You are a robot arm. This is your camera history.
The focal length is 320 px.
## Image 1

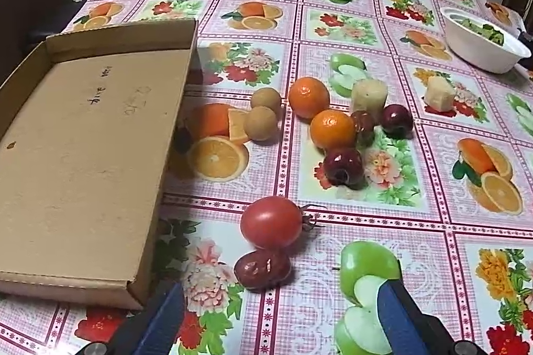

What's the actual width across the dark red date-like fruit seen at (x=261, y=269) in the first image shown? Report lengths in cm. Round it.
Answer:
3
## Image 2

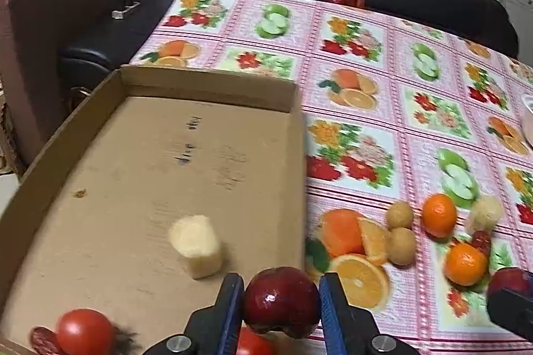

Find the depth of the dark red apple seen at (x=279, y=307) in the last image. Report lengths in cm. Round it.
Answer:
11
